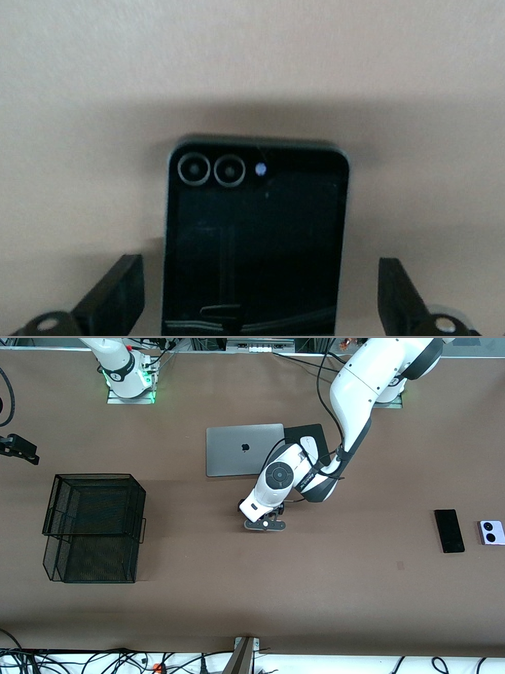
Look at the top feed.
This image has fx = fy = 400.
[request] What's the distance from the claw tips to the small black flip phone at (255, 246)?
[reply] 9mm.
